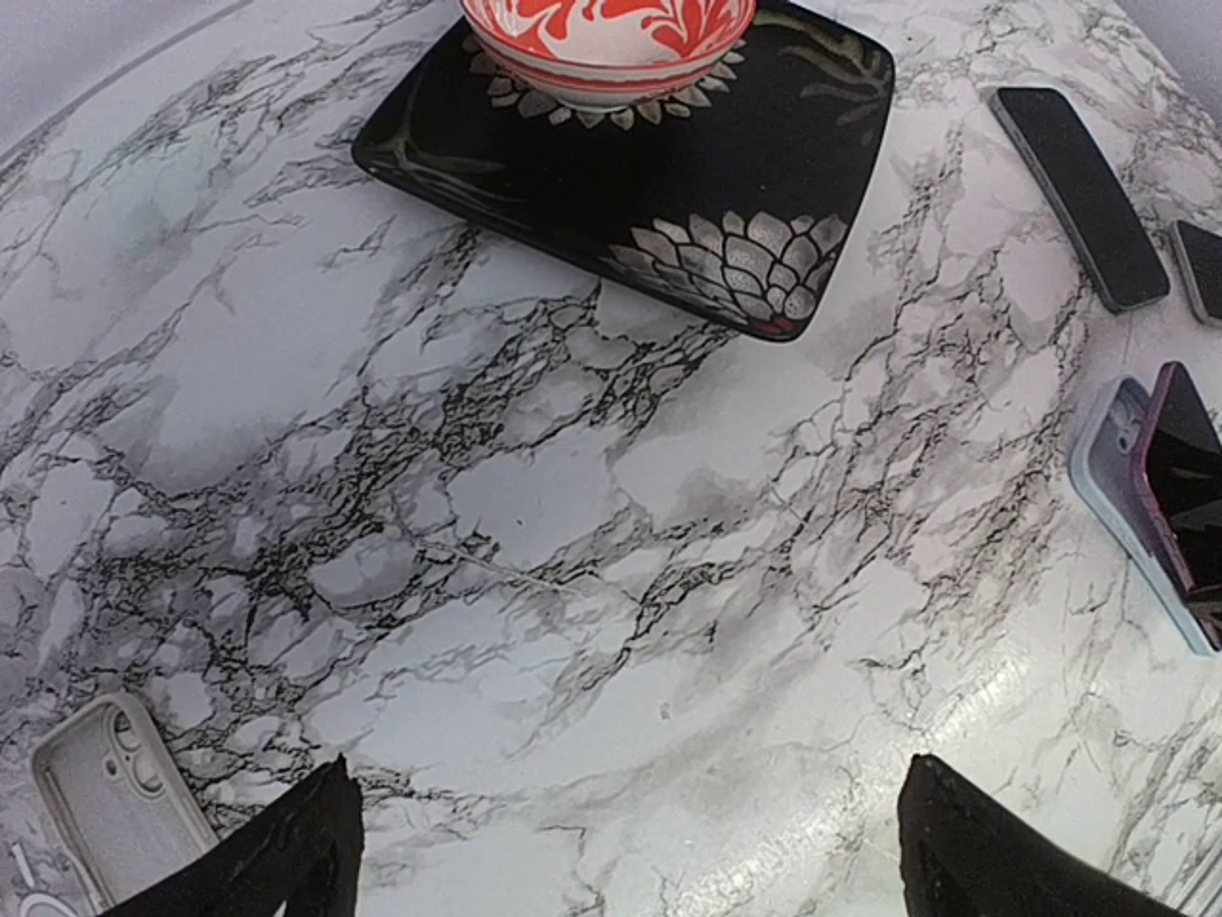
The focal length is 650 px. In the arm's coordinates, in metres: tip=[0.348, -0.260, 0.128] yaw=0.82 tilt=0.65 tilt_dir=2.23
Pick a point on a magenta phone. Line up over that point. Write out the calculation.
Magenta phone: at (1177, 457)
Going straight down, the gripper lands at: (588, 703)
Error right in the image: about 0.252 m
Error up in the image: about 0.078 m
Image right, in the arm's axes = (cos(yaw), sin(yaw)) = (cos(0.82), sin(0.82)) = (0.682, 0.731)
Image up, in the arm's axes = (-sin(yaw), cos(yaw)) = (-0.731, 0.682)
Move = error right * image right + error up * image up = 0.252 * (0.682, 0.731) + 0.078 * (-0.731, 0.682) = (0.115, 0.237) m
Target = tip + move = (0.348, -0.260) + (0.115, 0.237) = (0.463, -0.023) m
Length of the move = sqrt(0.115^2 + 0.237^2) = 0.263 m
Lined up already (within 0.02 m)? 0.263 >= 0.02, so no
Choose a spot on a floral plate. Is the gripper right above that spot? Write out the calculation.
Floral plate: at (715, 195)
Going straight down, the gripper lands at: (588, 703)
Error right in the image: about 0.051 m
Error up in the image: about 0.192 m
Image right, in the arm's axes = (cos(yaw), sin(yaw)) = (cos(0.82), sin(0.82)) = (0.682, 0.731)
Image up, in the arm's axes = (-sin(yaw), cos(yaw)) = (-0.731, 0.682)
Move = error right * image right + error up * image up = 0.051 * (0.682, 0.731) + 0.192 * (-0.731, 0.682) = (-0.106, 0.168) m
Target = tip + move = (0.348, -0.260) + (-0.106, 0.168) = (0.242, -0.092) m
Length of the move = sqrt((-0.106)^2 + 0.168^2) = 0.199 m
Lined up (within 0.02 m)? 0.199 >= 0.02, so no
